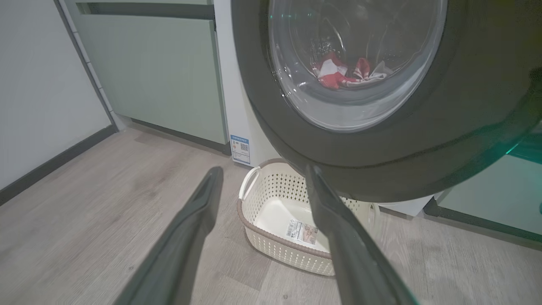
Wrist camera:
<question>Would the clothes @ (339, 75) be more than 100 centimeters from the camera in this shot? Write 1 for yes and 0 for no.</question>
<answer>0</answer>
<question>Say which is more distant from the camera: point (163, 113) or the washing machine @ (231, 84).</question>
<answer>Point (163, 113).</answer>
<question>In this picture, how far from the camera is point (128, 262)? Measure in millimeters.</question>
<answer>About 527 millimeters.</answer>
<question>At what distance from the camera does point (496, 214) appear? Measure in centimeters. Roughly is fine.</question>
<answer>About 52 centimeters.</answer>
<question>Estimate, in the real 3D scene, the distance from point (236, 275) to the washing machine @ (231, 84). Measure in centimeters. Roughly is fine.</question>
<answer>About 50 centimeters.</answer>
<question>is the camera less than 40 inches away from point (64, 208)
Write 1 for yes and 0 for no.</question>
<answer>1</answer>
